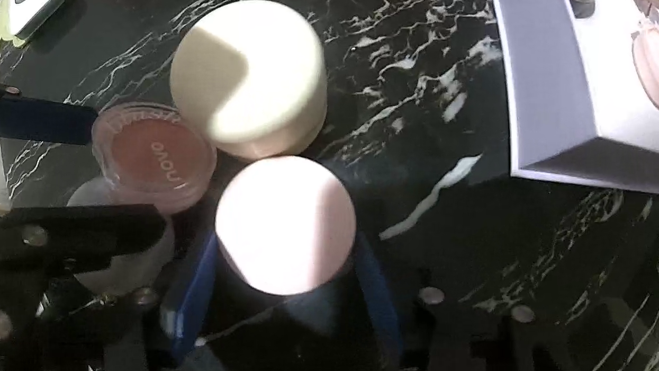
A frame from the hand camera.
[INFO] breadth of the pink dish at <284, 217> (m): 0.049
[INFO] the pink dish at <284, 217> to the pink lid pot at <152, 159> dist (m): 0.054
